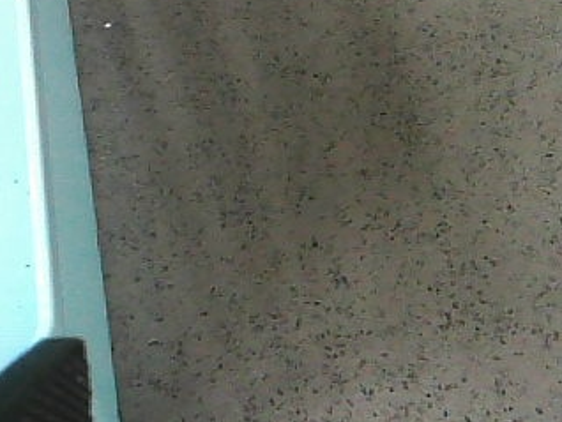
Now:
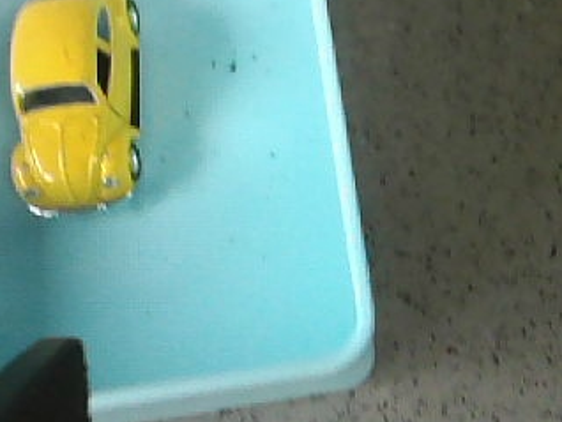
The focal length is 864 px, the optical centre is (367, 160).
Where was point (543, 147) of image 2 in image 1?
[287, 232]
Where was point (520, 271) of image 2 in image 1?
[267, 344]
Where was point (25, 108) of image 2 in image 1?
out of view
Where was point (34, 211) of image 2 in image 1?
out of view
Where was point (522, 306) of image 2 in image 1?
[269, 377]
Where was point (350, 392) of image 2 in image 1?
out of view
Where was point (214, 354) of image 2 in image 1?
out of view
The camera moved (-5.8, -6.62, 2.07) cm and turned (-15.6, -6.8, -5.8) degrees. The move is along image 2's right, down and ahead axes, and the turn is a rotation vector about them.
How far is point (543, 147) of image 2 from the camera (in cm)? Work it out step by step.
Same point in image 1: (287, 232)
Lens distortion: small
Corrected for the turn = (287, 232) rotated by (15.6, 6.8, 5.8) degrees = (395, -8)
Parallax in y = -8 - 147 = -155 px
Pixels from centre = -8 - 160 = -168 px
Depth = (focal length × move down - pixels from centre × move ahead) / parallax = (864 × (-6.62) - (-168) × 2.07) / (-155) = (-5719.68 - (-347.76)) / (-155) = -5371.92 / (-155) = 34.7 cm
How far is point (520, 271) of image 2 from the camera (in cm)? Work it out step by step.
Same point in image 1: (267, 344)
Lens distortion: small
Corrected for the turn = (267, 344) rotated by (15.6, 6.8, 5.8) degrees = (366, 100)
Parallax in y = 100 - 271 = -171 px
Pixels from centre = 100 - 160 = -60 px
Depth = (focal length × move down - pixels from centre × move ahead) / parallax = (864 × (-6.62) - (-60) × 2.07) / (-171) = (-5719.68 - (-124.2)) / (-171) = -5595.48 / (-171) = 32.7 cm
